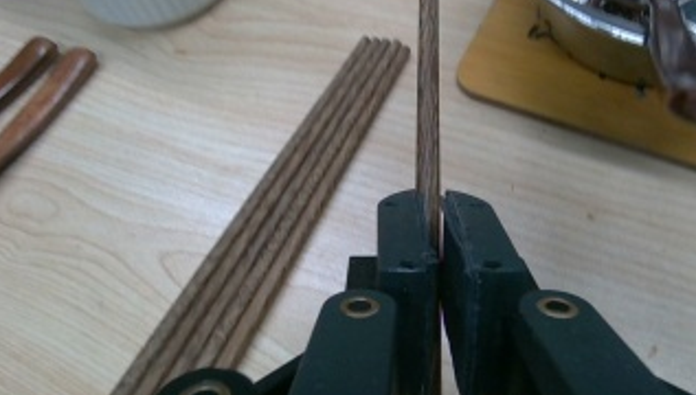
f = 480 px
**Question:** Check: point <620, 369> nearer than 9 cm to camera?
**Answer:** Yes

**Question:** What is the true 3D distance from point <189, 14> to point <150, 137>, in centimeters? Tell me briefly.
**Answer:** Going straight from point <189, 14> to point <150, 137> covers 7.2 cm.

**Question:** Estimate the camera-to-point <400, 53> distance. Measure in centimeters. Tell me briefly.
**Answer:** Point <400, 53> has a depth from the camera of 21.5 cm.

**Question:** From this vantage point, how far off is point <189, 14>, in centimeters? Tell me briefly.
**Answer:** Point <189, 14> is at a depth of 24.5 cm.

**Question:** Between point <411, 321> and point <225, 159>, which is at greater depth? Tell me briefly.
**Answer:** Depth comparison of point <411, 321> and point <225, 159>: the farther is point <225, 159>.

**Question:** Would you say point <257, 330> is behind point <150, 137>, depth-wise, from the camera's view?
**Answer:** No

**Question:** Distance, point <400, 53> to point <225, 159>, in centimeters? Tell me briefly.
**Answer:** Point <225, 159> lies at a distance from point <400, 53> of about 9.0 cm.

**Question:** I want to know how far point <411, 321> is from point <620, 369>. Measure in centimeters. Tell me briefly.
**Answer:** The 3D distance between point <411, 321> and point <620, 369> comes to 3.2 cm.

